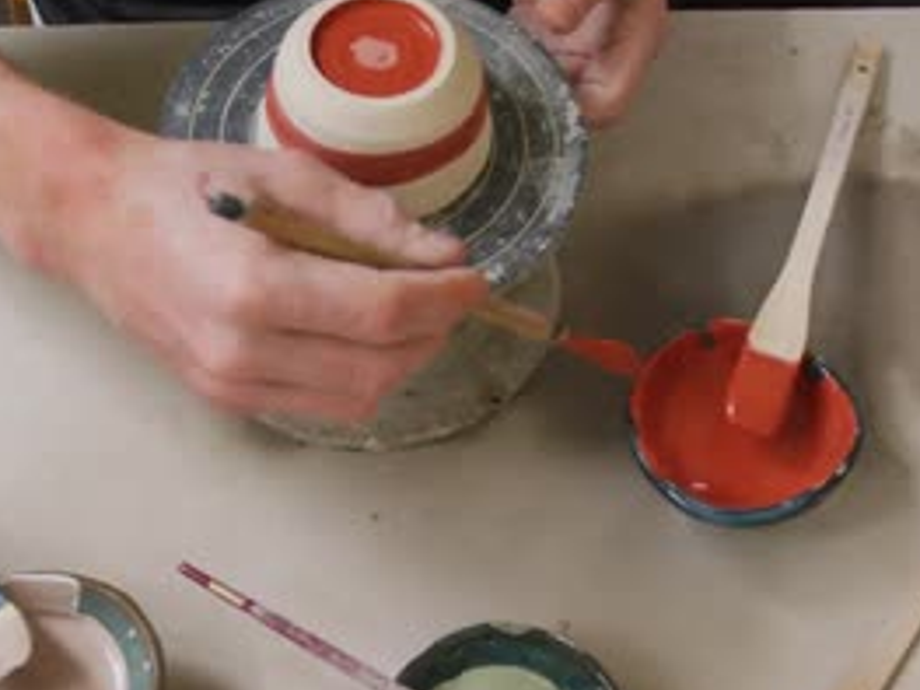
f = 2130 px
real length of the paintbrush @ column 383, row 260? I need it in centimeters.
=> 18
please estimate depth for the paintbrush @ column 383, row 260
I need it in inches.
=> 32
